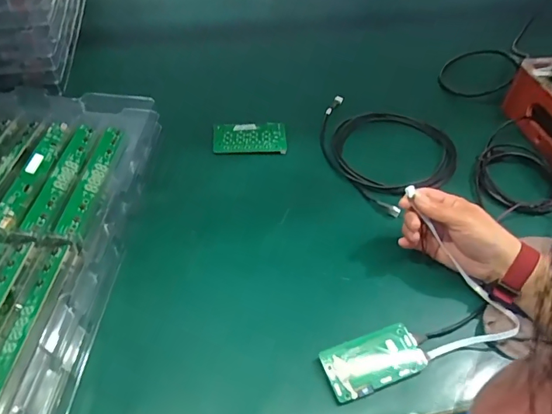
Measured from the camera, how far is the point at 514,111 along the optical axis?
71.1cm

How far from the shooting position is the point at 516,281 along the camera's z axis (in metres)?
0.48

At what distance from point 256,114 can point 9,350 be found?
37.00 inches

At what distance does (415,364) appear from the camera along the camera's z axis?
446 millimetres

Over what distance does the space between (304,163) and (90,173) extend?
0.28 metres

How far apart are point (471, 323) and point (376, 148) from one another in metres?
0.28

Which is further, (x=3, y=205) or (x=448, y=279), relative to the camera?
(x=448, y=279)

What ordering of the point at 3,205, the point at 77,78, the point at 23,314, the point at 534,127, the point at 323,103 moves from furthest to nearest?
the point at 323,103 > the point at 77,78 > the point at 534,127 > the point at 3,205 > the point at 23,314

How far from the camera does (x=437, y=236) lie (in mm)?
508

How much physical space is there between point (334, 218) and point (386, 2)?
57.9cm

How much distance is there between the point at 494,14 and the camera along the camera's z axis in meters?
1.01

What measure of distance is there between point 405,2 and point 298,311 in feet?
2.42

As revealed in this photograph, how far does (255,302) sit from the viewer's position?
1.707ft

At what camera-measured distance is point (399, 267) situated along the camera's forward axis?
53.5 cm

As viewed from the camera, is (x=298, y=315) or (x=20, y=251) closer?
(x=20, y=251)

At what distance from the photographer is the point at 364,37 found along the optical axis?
1.03m

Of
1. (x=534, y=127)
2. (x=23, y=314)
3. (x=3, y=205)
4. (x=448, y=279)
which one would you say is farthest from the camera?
(x=534, y=127)

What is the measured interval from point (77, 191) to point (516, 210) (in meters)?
0.55

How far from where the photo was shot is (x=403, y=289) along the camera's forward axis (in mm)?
521

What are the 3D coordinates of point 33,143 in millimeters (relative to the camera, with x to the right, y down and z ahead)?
(-306, -79, 536)

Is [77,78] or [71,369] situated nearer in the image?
[71,369]

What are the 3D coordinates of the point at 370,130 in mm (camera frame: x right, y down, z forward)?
(143, -117, 679)

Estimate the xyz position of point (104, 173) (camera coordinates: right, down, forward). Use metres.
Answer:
(-0.207, -0.041, 0.519)
